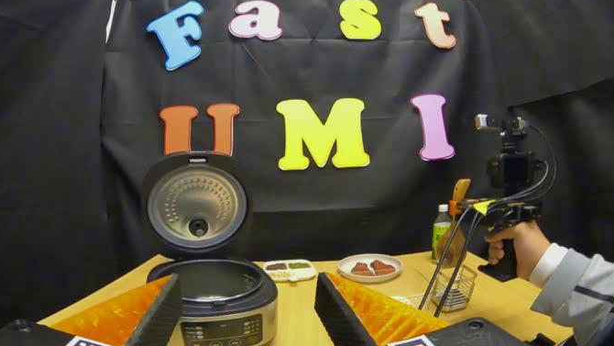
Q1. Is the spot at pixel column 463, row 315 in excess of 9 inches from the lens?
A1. Yes.

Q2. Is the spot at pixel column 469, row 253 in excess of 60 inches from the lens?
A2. No.

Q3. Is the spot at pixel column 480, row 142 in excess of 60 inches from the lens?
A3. No.

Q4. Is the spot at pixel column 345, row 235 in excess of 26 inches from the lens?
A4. Yes.

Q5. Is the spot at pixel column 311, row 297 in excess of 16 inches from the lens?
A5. Yes.

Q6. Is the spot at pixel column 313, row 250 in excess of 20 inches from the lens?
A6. Yes.

